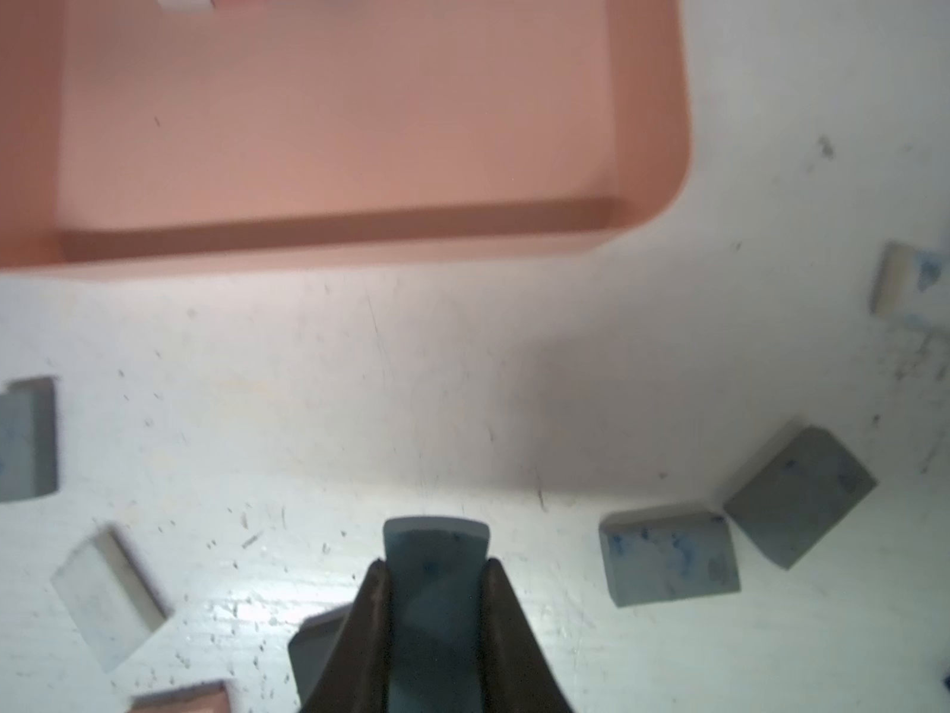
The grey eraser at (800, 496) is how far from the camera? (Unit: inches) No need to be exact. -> ~6 in
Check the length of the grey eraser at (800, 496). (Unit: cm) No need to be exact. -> ~5 cm
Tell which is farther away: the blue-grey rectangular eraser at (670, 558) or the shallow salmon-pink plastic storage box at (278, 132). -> the shallow salmon-pink plastic storage box
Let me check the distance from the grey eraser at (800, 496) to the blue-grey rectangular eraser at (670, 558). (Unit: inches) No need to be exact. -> ~2 in
